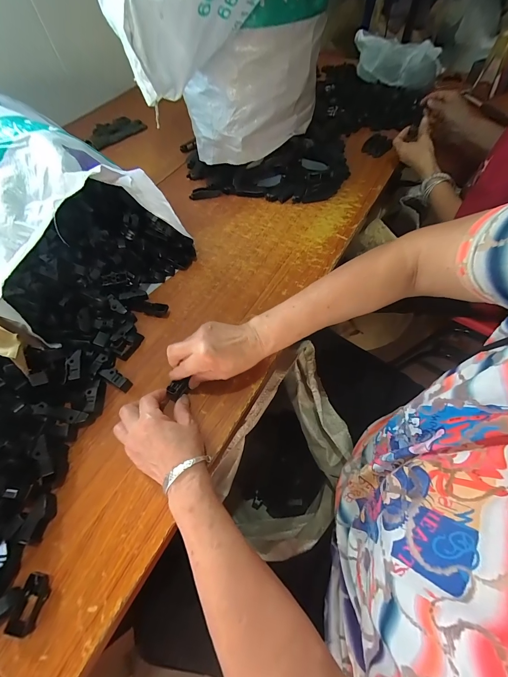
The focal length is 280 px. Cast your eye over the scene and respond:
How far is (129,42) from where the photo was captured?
335 mm

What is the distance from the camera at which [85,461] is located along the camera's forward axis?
1.241ft

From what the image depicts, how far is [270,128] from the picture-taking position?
1.937 ft

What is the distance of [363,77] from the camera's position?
3.033 feet

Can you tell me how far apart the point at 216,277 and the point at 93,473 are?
368mm

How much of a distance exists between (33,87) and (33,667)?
1470mm

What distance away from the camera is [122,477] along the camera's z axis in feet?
1.200

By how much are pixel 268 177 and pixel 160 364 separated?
1.636 ft

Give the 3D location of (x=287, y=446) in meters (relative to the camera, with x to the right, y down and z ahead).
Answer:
(0.096, 0.311, 0.813)

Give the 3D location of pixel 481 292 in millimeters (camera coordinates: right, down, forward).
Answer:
(215, -43, 266)

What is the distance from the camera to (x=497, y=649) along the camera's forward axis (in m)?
0.139

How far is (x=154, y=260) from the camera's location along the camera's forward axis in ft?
1.741

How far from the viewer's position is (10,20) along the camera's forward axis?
0.799 m

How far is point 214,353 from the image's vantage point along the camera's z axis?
352 millimetres

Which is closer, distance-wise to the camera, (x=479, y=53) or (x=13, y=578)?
(x=13, y=578)

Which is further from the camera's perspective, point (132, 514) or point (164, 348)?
point (164, 348)

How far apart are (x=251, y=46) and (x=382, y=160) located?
40.9cm

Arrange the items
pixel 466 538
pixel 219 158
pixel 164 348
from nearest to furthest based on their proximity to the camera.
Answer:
pixel 466 538
pixel 164 348
pixel 219 158

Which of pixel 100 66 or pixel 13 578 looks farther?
pixel 100 66

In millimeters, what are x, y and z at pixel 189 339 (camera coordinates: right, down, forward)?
(-85, 2, 371)

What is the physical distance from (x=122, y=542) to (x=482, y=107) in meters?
1.278

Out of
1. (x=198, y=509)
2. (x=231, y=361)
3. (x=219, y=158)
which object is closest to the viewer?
(x=198, y=509)

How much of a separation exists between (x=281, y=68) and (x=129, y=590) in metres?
0.808
